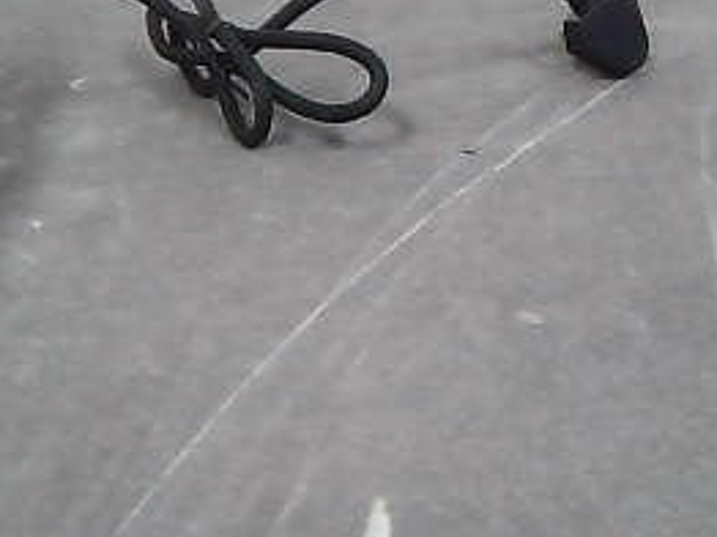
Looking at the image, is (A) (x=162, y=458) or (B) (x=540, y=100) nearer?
(A) (x=162, y=458)

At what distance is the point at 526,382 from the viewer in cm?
35.3

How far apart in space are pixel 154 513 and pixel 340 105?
0.226 metres

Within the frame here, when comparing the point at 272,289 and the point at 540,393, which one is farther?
the point at 272,289

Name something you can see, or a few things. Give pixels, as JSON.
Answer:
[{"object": "cord", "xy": [255, 50]}]

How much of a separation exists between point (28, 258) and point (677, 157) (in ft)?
0.797

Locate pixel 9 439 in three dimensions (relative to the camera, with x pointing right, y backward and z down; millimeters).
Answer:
(-96, -340, 47)

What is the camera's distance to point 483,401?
34.6 cm

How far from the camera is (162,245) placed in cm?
43.3

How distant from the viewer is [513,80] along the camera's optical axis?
0.547m

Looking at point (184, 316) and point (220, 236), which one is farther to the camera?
point (220, 236)

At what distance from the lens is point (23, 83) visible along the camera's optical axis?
1.854ft

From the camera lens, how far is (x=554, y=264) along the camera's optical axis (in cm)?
41.0

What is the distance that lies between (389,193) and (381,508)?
18.3 cm

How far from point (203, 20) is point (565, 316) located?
0.217m

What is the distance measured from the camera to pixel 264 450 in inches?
13.03

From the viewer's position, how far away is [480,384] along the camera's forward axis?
1.158 feet

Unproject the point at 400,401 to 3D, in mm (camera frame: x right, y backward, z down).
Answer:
(12, -348, 38)
